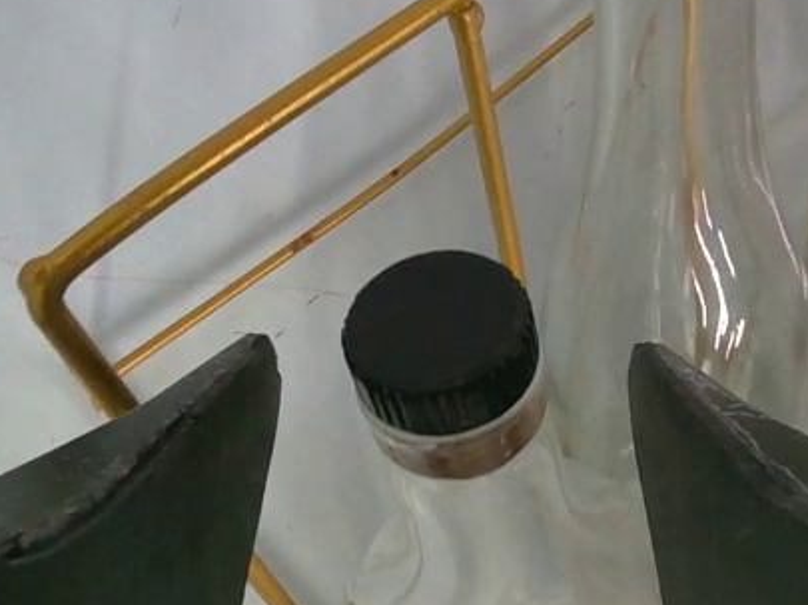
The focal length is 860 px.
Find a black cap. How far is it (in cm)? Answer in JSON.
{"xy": [437, 332], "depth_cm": 12.0}
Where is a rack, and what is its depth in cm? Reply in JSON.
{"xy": [449, 6], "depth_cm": 14.9}
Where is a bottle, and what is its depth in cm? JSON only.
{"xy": [503, 546], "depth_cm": 15.9}
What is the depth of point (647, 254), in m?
0.20
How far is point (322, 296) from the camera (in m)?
0.34
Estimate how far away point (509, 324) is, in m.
0.12
